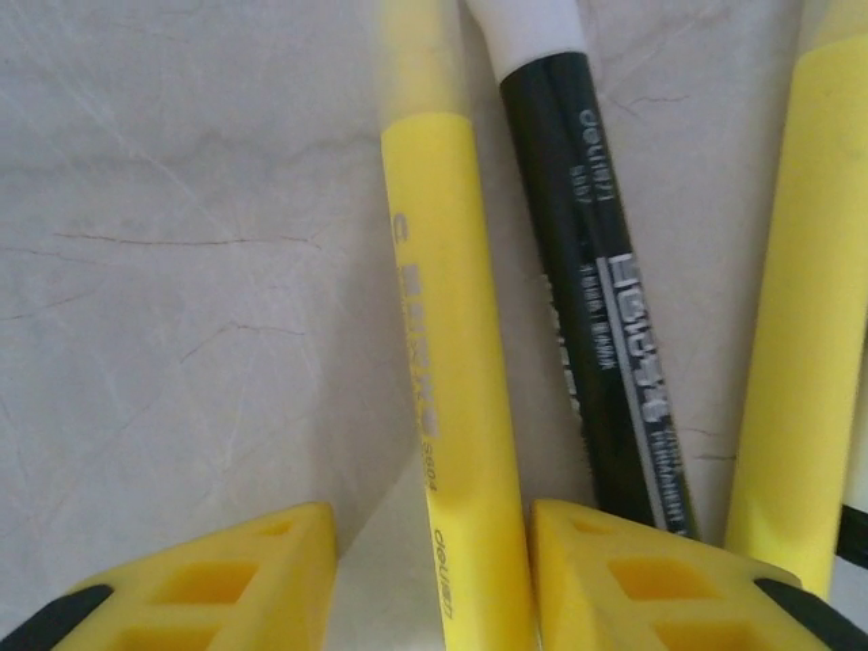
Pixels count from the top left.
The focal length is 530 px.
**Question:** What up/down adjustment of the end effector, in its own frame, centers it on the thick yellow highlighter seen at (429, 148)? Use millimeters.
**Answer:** 61 millimeters up

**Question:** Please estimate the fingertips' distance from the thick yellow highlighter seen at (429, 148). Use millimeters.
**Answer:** roughly 63 millimeters

